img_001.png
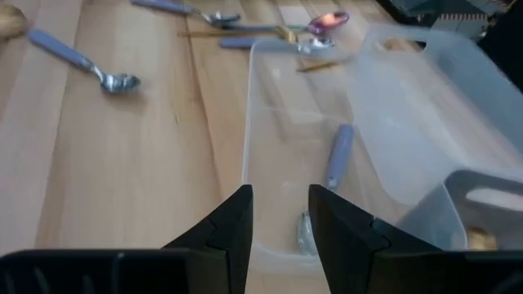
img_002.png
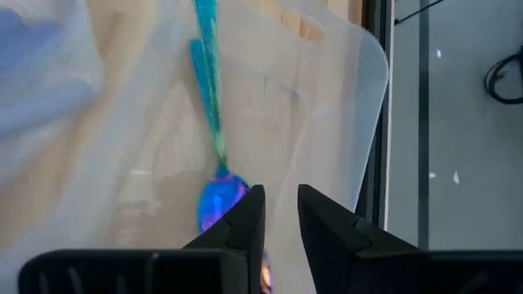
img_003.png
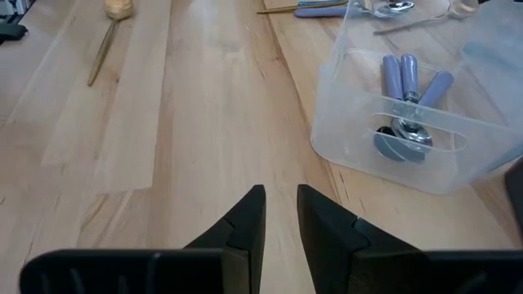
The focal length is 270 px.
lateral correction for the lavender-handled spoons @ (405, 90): Right
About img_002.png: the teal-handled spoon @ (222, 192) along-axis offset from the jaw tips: 2.6 inches
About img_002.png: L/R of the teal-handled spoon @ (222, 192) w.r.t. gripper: Left
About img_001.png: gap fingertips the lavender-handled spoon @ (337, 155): 7.2 inches
